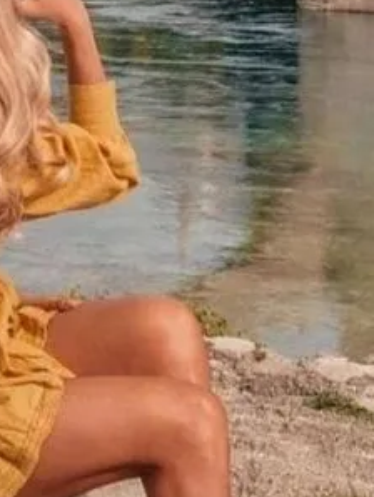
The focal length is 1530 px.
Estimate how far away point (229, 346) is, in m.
5.459
